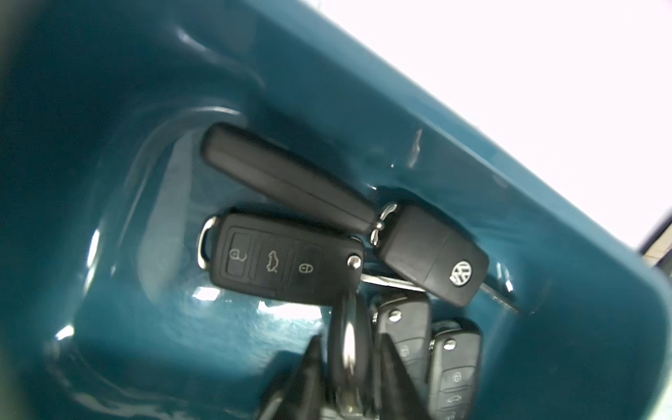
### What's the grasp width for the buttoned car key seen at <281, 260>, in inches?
I'd estimate 1.2 inches.

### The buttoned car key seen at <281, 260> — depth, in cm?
Looks like 9.7 centimetres.

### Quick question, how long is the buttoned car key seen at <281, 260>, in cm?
Somewhere around 7.2 centimetres.

